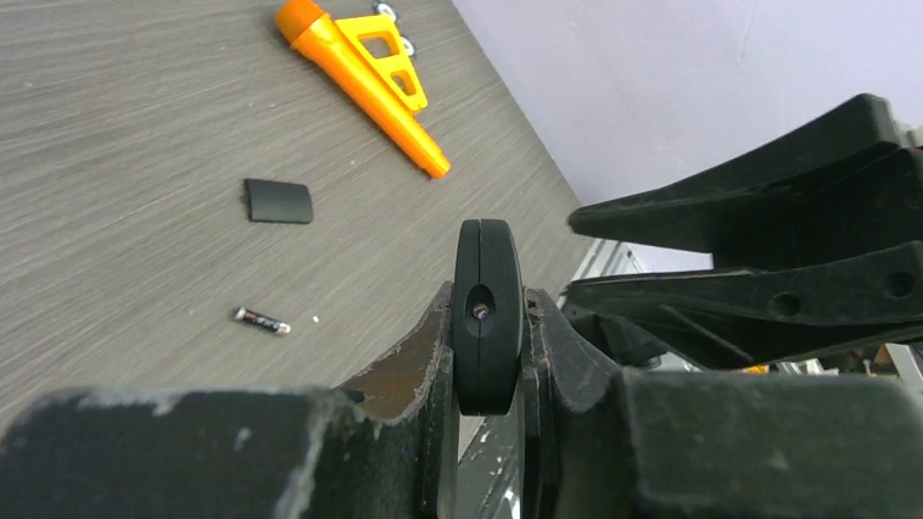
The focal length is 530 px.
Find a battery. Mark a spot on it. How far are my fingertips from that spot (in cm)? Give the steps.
Where the fingertips would meet: at (495, 292), depth ≈ 14.9 cm
Battery: at (246, 317), depth ≈ 39.7 cm
Forward = object depth - fingertip depth = 39.7 - 14.9 = 24.8 cm
Right of the fingertips ≈ -19.4 cm
Down from the fingertips ≈ 5.0 cm
Total distance = √(forward² + right² + down²) = √(24.8² + (-19.4)² + 5.0²) = 31.9 cm
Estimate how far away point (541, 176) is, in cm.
81.6
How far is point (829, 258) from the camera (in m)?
0.196
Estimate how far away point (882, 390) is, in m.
0.035
